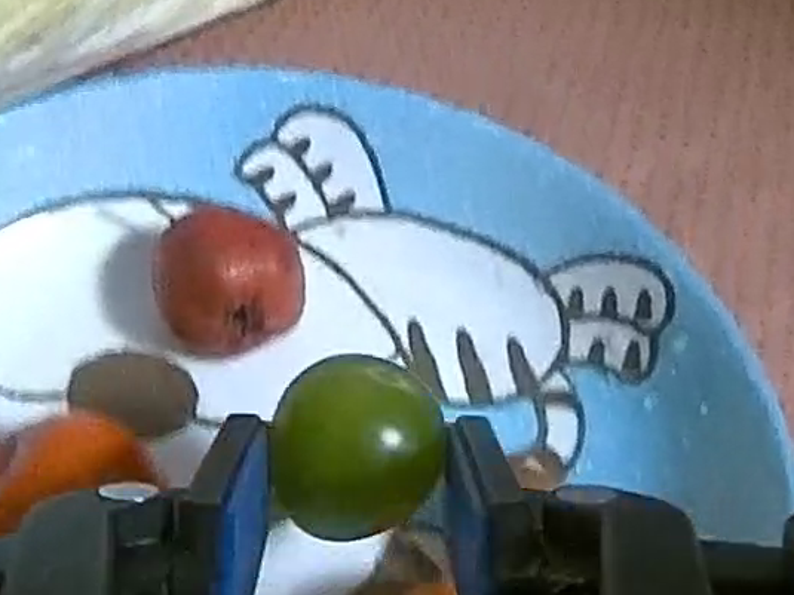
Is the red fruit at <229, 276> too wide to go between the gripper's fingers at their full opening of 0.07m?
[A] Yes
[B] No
B
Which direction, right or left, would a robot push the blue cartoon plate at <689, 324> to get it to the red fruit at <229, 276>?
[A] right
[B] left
B
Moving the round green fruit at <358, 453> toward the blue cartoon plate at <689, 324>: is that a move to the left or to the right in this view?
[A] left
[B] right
B
